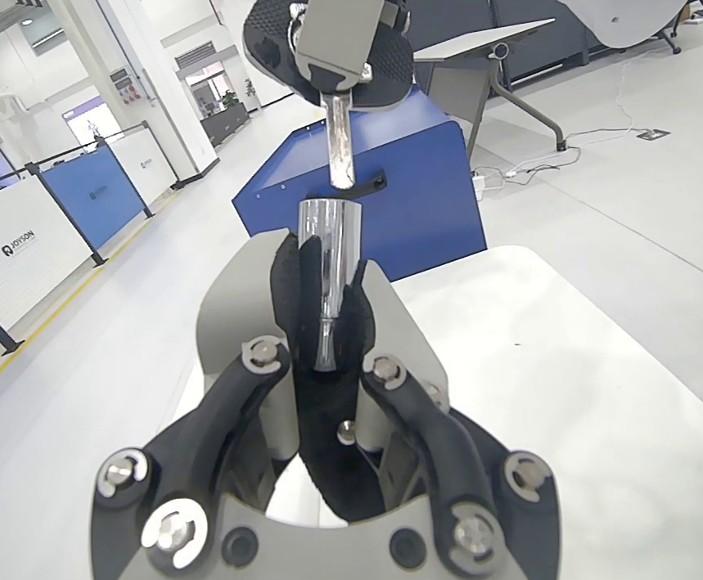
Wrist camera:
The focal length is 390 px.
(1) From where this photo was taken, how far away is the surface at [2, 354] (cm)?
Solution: Around 284.5 centimeters.
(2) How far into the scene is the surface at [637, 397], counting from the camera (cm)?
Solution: Around 37.4 centimeters.
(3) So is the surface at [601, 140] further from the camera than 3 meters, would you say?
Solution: Nope.
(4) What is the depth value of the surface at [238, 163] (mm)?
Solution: Around 5728 millimeters.
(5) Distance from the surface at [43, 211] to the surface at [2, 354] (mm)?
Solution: Around 1457 millimeters.
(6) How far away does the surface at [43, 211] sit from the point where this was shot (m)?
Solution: Around 3.515 meters.
